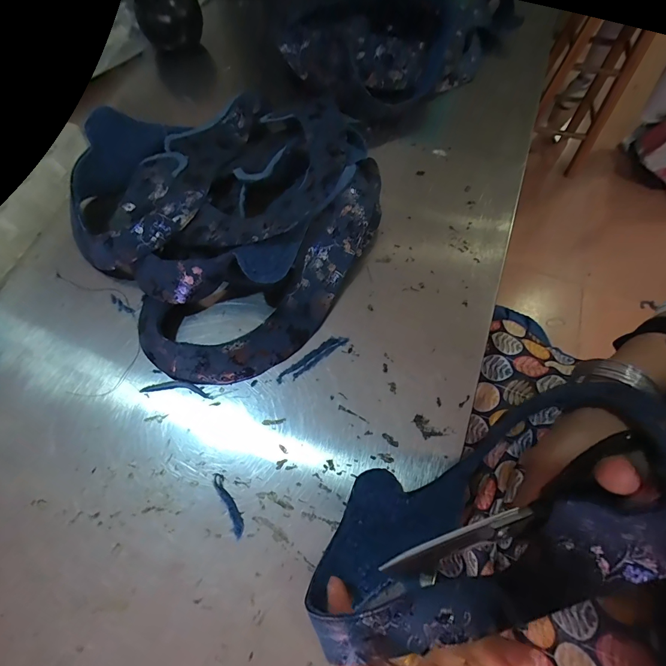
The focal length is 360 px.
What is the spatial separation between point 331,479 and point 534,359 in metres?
0.324

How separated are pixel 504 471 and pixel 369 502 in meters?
0.215

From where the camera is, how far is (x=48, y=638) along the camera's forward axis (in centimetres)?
22.3

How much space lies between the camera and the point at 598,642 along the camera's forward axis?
0.855 feet

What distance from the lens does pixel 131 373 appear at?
297mm

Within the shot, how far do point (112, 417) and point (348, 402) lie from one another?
186 mm

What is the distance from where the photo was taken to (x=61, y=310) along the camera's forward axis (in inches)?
12.78

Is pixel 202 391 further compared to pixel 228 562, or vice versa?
pixel 202 391

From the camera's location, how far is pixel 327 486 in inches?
10.27

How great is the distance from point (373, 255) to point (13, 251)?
34.2 centimetres

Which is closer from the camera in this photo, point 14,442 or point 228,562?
point 228,562

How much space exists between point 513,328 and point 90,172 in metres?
0.519

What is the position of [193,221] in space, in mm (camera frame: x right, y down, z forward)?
(-127, -102, 325)

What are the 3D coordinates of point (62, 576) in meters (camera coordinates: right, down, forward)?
(-0.178, 0.161, 0.236)

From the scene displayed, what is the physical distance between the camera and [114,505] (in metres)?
0.256

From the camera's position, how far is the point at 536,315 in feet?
5.199

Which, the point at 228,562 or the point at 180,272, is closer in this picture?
the point at 228,562

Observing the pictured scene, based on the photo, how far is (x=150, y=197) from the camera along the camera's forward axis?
336 millimetres

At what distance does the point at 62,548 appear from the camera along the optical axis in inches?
9.57

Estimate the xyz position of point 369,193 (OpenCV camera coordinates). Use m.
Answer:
(0.034, -0.132, 0.340)

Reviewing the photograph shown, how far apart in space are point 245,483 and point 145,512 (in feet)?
0.233
